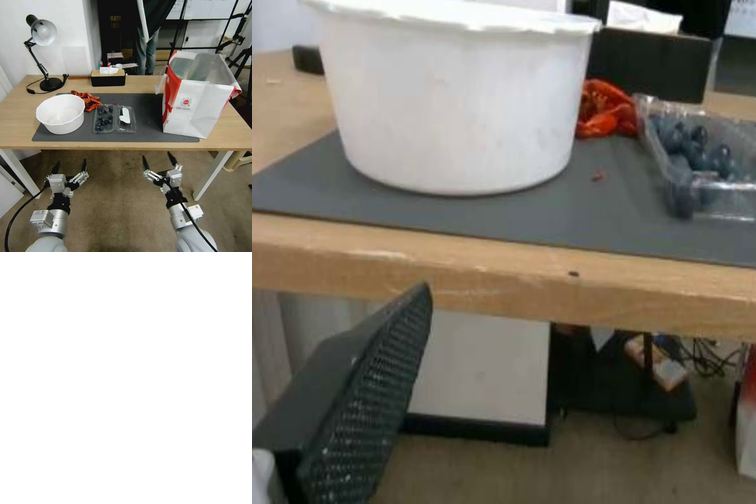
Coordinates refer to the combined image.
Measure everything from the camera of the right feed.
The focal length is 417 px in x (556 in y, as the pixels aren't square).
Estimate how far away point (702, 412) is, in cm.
127.7
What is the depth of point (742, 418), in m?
1.120
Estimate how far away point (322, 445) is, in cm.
6.5
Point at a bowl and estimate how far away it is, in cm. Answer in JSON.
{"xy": [448, 90], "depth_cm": 25.5}
